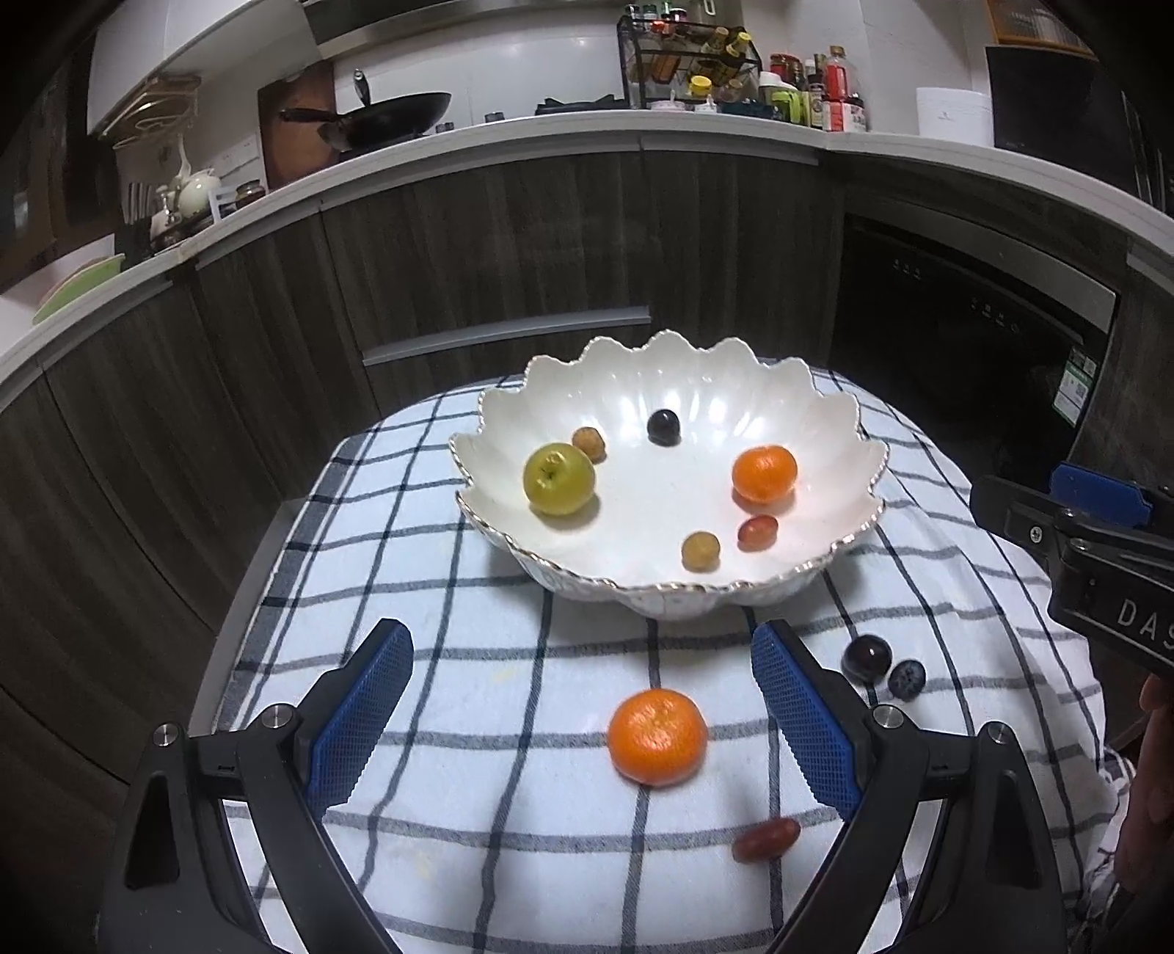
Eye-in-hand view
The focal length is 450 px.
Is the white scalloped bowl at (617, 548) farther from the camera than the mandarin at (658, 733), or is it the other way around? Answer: the white scalloped bowl
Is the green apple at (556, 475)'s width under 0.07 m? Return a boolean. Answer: true
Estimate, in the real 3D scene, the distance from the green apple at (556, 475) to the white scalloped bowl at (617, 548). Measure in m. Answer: 0.06 m
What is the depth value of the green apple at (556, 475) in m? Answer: 0.29 m
